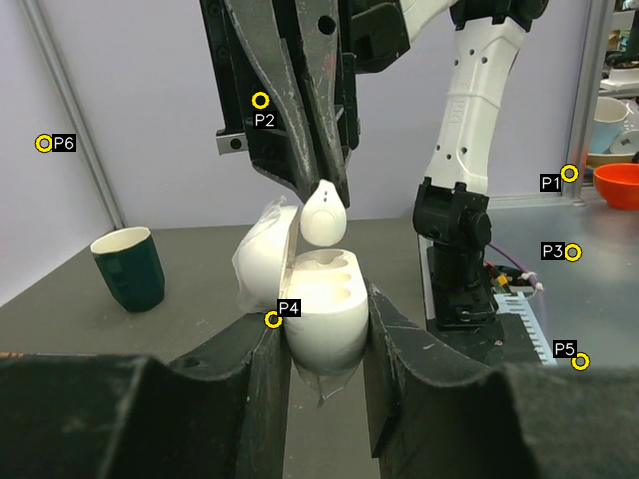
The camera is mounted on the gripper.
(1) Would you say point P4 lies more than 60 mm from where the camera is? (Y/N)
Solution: Y
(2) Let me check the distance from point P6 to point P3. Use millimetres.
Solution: 996 mm
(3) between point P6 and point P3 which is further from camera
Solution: Point P6
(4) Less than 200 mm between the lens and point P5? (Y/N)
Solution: N
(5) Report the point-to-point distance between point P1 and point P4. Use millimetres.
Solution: 826 mm
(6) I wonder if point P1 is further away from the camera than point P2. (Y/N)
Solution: Y
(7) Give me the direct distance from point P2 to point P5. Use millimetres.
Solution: 423 mm
